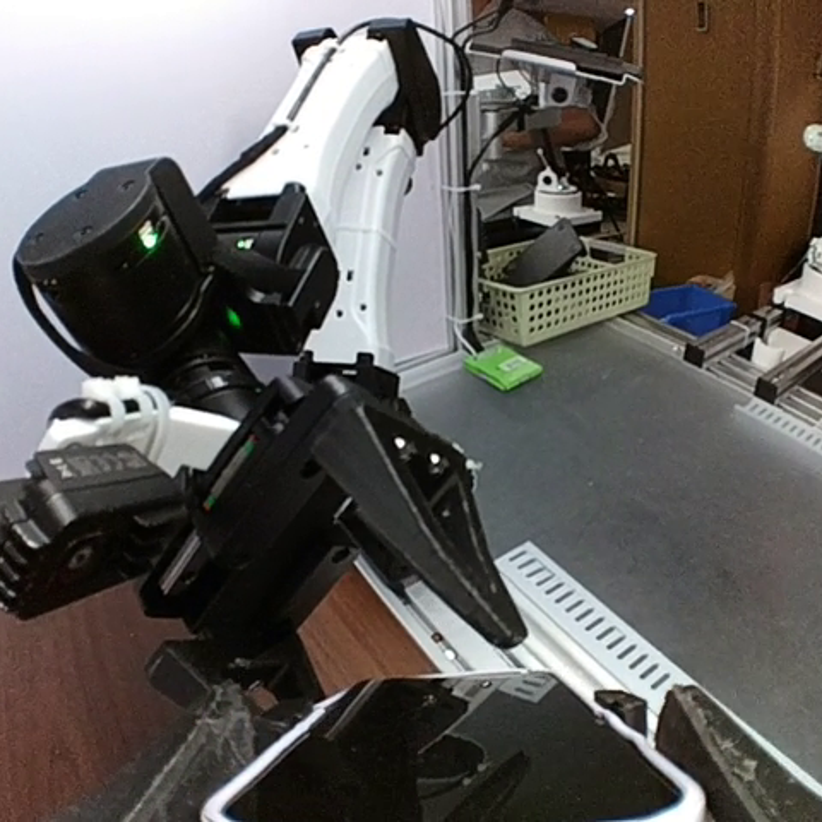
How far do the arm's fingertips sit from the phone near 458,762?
16 millimeters
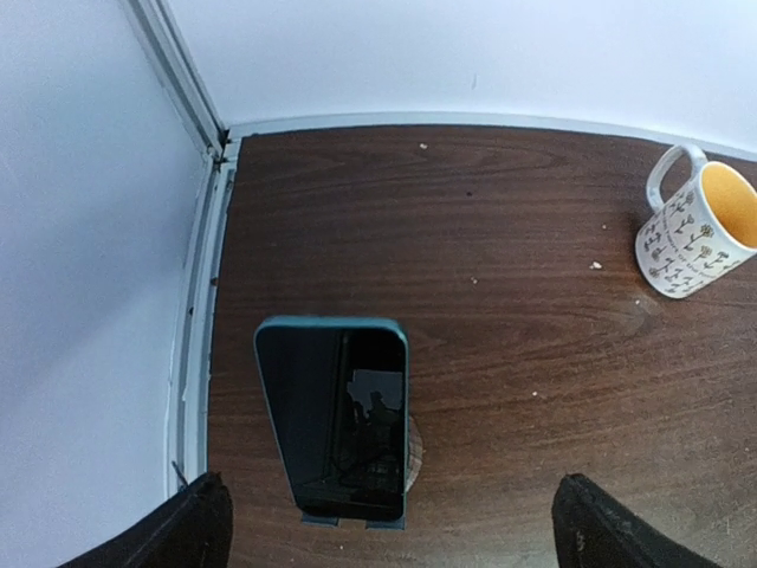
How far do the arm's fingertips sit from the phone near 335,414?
103 millimeters
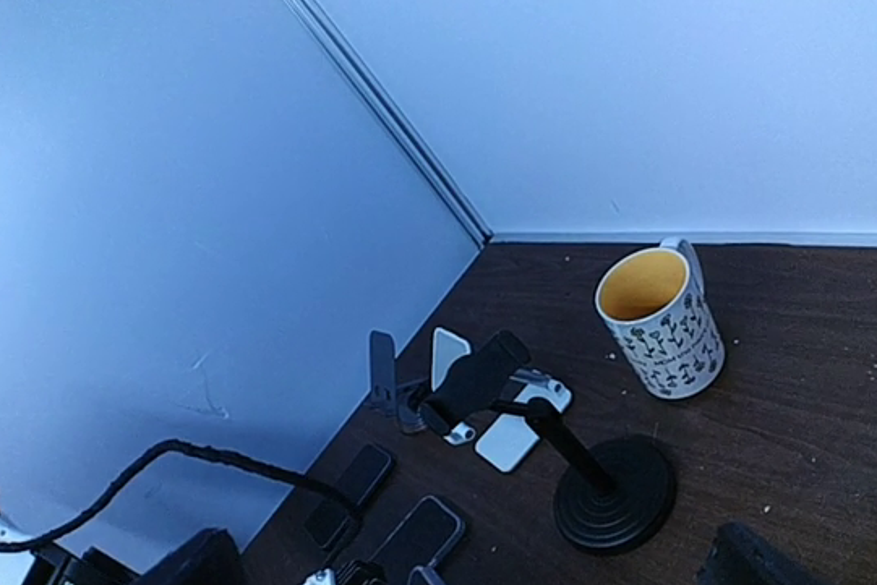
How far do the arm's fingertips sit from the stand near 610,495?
384 millimeters
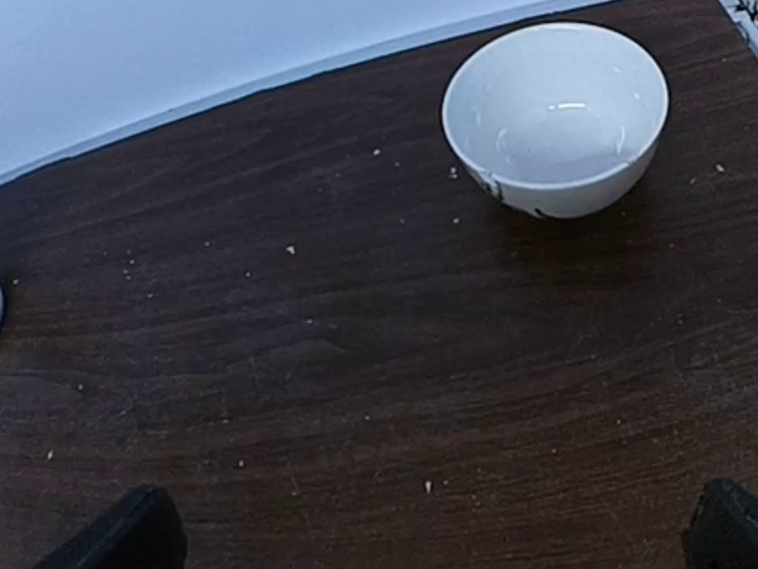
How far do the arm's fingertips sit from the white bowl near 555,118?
293 millimeters
